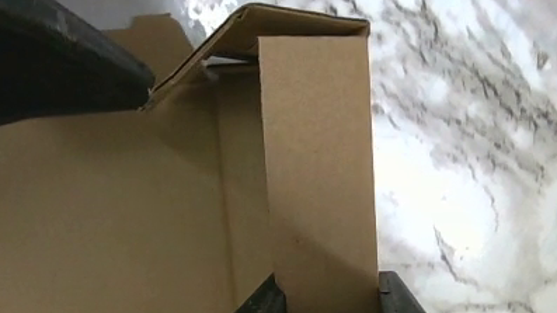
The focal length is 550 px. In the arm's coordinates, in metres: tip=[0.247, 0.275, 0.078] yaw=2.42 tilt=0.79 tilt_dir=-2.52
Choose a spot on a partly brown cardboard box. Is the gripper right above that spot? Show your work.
Partly brown cardboard box: at (77, 244)
Where the gripper would land: (334, 284)
Offset right in the picture ≈ -0.078 m
Offset up in the picture ≈ 0.005 m
Picture right, in the arm's axes = (cos(yaw), sin(yaw)) = (cos(2.42), sin(2.42)) = (-0.751, 0.661)
Picture up, in the arm's axes = (-sin(yaw), cos(yaw)) = (-0.661, -0.751)
Move = offset right * picture right + offset up * picture up = -0.078 * (-0.751, 0.661) + 0.005 * (-0.661, -0.751) = (0.055, -0.055) m
New position = tip + move = (0.247, 0.275) + (0.055, -0.055) = (0.302, 0.220) m
Length of the move = sqrt(0.055^2 + (-0.055)^2) = 0.078 m
Lined up (within 0.02 m)? 0.078 >= 0.02, so no
